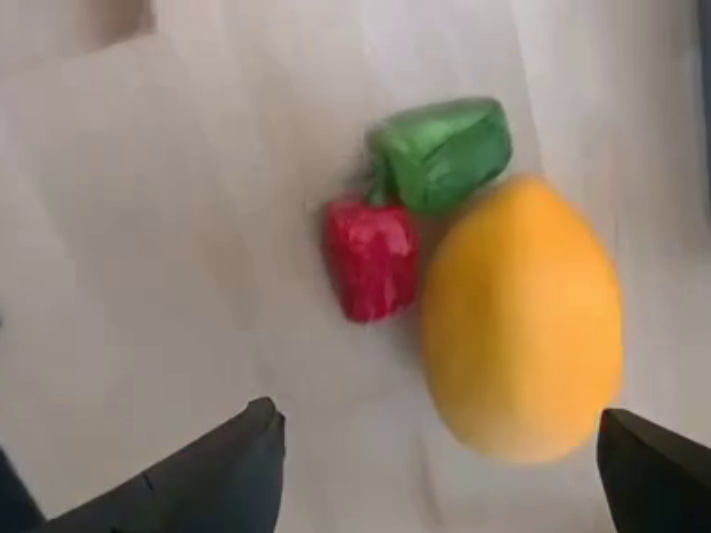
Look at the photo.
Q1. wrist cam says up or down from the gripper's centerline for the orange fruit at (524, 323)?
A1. up

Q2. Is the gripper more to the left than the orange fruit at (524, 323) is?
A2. Yes.

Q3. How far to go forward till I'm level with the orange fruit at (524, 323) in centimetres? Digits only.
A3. 2.5

